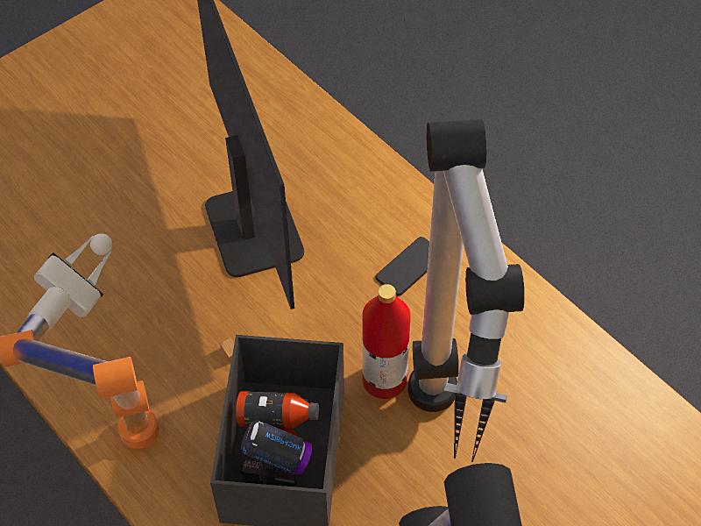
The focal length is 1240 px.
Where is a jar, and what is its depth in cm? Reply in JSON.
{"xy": [276, 447], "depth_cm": 214.3}
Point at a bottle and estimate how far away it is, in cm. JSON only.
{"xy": [385, 344], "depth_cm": 224.2}
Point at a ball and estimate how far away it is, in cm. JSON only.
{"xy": [101, 244], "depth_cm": 243.7}
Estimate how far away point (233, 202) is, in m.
2.677
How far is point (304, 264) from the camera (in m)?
2.594
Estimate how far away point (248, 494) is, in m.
2.148
